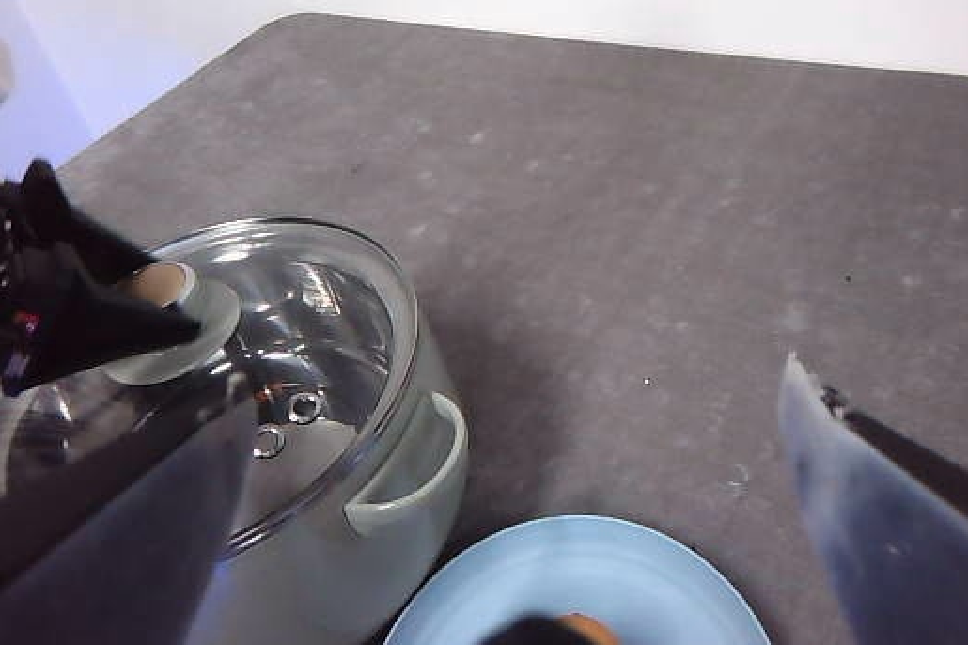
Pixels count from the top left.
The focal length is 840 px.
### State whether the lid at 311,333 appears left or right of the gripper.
left

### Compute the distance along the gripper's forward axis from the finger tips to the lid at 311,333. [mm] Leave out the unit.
365

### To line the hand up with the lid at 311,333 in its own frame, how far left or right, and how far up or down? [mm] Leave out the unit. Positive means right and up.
-133, -181

